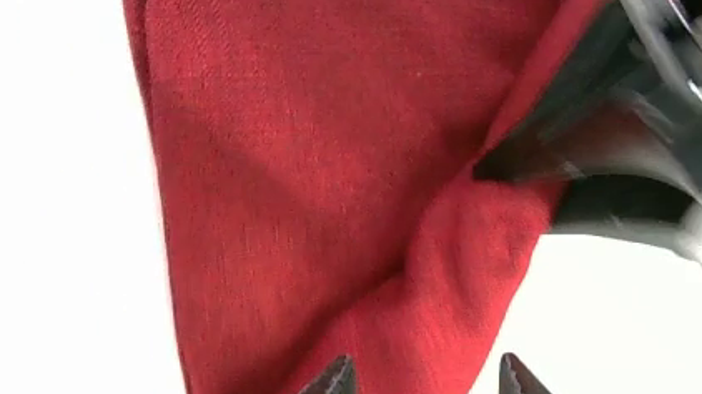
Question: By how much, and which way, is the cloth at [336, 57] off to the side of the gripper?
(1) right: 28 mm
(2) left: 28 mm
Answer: 2

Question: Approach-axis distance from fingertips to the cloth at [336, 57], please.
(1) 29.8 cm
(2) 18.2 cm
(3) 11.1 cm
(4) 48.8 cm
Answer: 3

